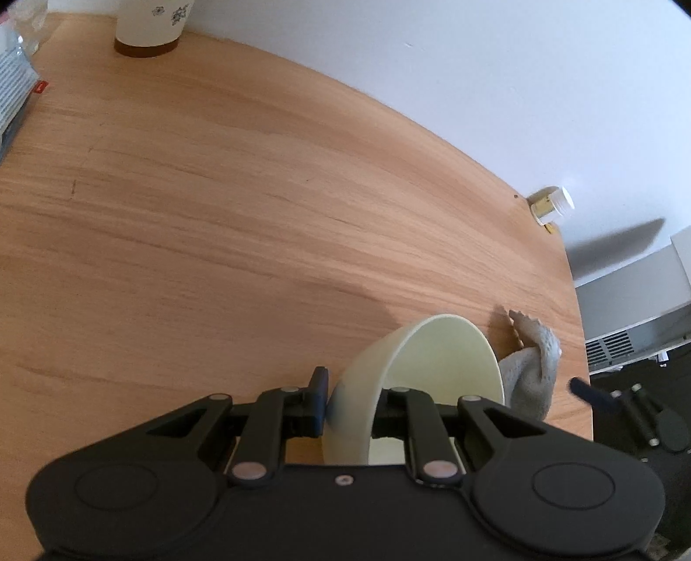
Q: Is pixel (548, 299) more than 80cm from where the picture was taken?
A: No
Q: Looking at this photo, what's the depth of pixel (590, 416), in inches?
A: Roughly 15in.
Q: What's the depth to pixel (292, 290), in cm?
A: Depth: 20cm.
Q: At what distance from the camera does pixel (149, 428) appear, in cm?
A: 7cm from the camera.
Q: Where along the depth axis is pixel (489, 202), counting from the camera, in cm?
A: It's 39cm away.
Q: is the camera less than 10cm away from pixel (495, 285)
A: No
